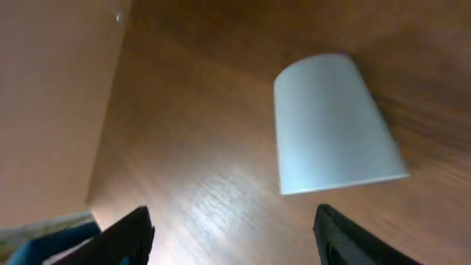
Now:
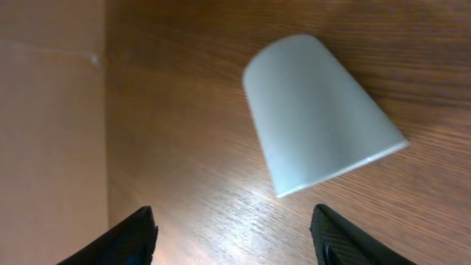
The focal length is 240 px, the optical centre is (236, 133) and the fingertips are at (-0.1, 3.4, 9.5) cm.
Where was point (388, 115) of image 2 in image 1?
[401, 143]
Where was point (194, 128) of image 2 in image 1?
[208, 110]
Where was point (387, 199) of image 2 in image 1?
[380, 216]
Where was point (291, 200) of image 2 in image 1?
[291, 199]
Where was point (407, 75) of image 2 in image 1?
[426, 111]
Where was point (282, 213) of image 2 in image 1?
[277, 209]
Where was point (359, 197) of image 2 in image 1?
[355, 210]
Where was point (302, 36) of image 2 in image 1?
[340, 56]
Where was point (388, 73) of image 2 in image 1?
[409, 104]
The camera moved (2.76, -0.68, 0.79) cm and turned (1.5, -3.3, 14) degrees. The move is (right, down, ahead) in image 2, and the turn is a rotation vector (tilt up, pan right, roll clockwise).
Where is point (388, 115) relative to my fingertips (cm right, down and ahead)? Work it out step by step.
Same point in image 1: (401, 143)
Lens distortion: small
Without the rotation = (401, 143) rotated by (-1.5, 3.3, -14) degrees = (420, 106)
Parallax in x = 420 - 388 = 32 px
Pixels from centre = 420 - 236 = 184 px
Depth = (focal length * move right - pixels from centre * move ahead) / parallax = (240 * 2.76 - 184 * 0.79) / 32 = (662.4 - 145.36) / 32 = 517.04 / 32 = 16.2 cm
Right of the camera = (x - centre x) * depth / focal length = (388 - 236) * 16.2 / 240 = 10.3 cm
Down from the camera = (y - centre y) * depth / focal length = (115 - 133) * 16.2 / 240 = -1.2 cm
From the fingertips = (right, down, depth) - fingertips = (10.3, -1.2, 16.2) - (-0.1, 3.4, 9.5) = (10.4, -4.6, 6.7) cm
Between the fingers? no
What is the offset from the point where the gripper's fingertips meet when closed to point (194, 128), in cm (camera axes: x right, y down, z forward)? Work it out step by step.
Same point in image 1: (208, 110)
Lens distortion: small
Without the rotation = (208, 110) rotated by (-1.5, 3.3, -14) degrees = (218, 122)
Parallax in x = 218 - 194 = 24 px
Pixels from centre = 218 - 236 = -18 px
Depth = (focal length * move right - pixels from centre * move ahead) / parallax = (240 * 2.76 - (-18) * 0.79) / 24 = (662.4 - (-14.22)) / 24 = 676.62 / 24 = 28.2 cm
Right of the camera = (x - centre x) * depth / focal length = (194 - 236) * 28.2 / 240 = -4.9 cm
Down from the camera = (y - centre y) * depth / focal length = (128 - 133) * 28.2 / 240 = -0.6 cm
From the fingertips = (right, down, depth) - fingertips = (-4.9, -0.6, 28.2) - (-0.1, 3.4, 9.5) = (-4.8, -4.0, 18.7) cm
Between the fingers? no
